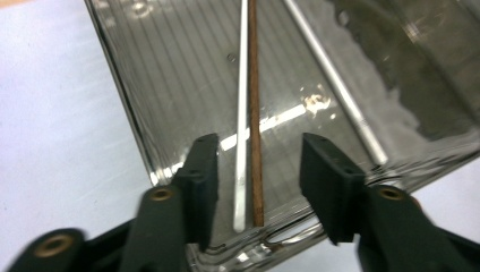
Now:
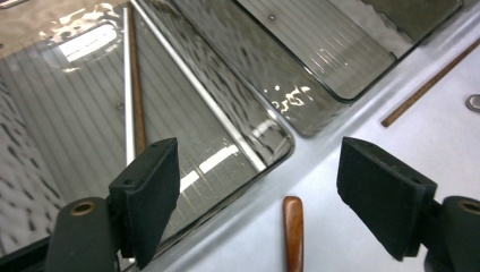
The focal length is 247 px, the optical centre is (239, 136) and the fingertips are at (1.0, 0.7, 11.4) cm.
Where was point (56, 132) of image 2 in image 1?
[160, 71]
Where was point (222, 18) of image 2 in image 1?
out of view
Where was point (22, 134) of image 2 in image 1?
[125, 67]
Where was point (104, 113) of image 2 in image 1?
[214, 62]
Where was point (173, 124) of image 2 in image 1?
[285, 88]
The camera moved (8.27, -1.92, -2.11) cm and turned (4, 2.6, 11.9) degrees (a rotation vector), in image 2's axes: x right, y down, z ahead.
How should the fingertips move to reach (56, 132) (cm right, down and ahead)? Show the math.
In image 1: (160, 71)
Lens distortion: small
Corrected for the turn = (160, 71) rotated by (-4, -2.6, -11.9) degrees = (139, 107)
Shift in x = 139 − 56 = 83 px
Pixels from centre = 139 − 239 = -100 px
Depth = (focal length × move right − pixels from centre × move ahead) / shift = (247 × 8.27 − (-100) × (-2.11)) / 83 = (2042.69 − 211) / 83 = 1831.69 / 83 = 22.1 cm
Right of the camera ≈ -16.7 cm
Down from the camera ≈ -0.4 cm
From the fingertips = (right, down, depth) − fingertips = (-16.7, -0.4, 22.1) − (1.0, 0.7, 11.4) = (-17.7, -1.1, 10.7) cm
Would the fingertips close on that exact spot? no
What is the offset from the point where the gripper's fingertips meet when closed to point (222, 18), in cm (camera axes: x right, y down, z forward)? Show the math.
In image 1: out of view, so can't triangulate
Depth ≈ 20.8 cm
Right of the camera = (x − centre x) × depth / focal length = (222 − 239) × 20.8 / 247 = -1.4 cm
Down from the camera = (y − centre y) × depth / focal length = (18 − 136) × 20.8 / 247 = -9.9 cm
From the fingertips = (right, down, depth) − fingertips = (-1.4, -9.9, 20.8) − (1.0, 0.7, 11.4) = (-2.4, -10.6, 9.4) cm
Would the fingertips close on that exact spot? no
